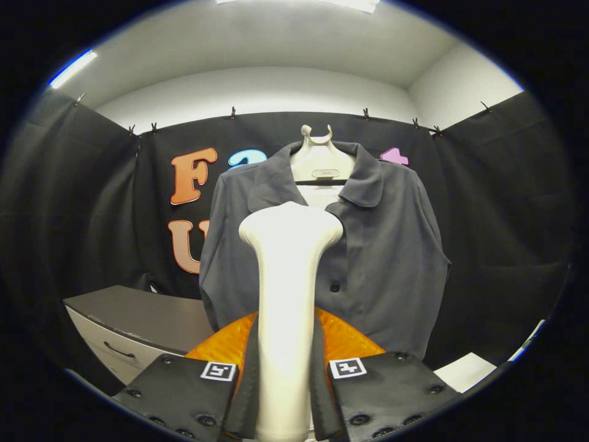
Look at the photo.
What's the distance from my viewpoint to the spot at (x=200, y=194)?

Approximately 959 mm.

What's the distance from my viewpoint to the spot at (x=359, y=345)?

Approximately 78 mm.

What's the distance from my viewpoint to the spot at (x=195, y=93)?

Approximately 1036 mm.

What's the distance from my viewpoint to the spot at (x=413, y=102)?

Approximately 1161 mm.

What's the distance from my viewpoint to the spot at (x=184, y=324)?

Approximately 359 mm.

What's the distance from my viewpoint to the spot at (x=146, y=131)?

Approximately 963 mm.

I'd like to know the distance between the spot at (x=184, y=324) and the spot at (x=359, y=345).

Approximately 461 mm.

